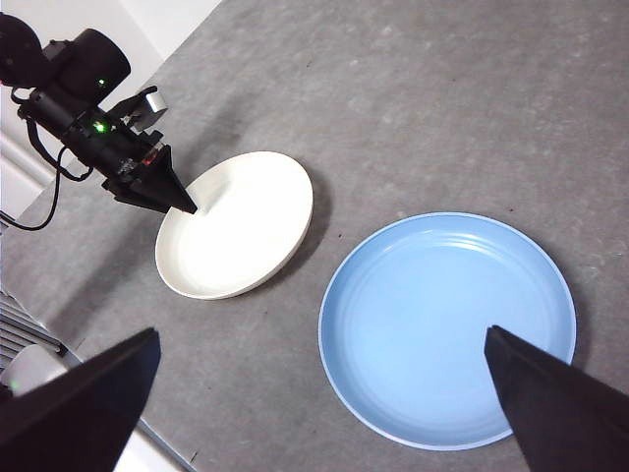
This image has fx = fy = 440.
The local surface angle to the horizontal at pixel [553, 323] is 39°.
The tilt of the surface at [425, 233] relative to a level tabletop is 34°.
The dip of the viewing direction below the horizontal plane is 50°.
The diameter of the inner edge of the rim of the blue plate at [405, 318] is 18.7 cm.
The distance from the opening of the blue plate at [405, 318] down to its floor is 2.0 cm.
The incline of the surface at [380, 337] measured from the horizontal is 4°.
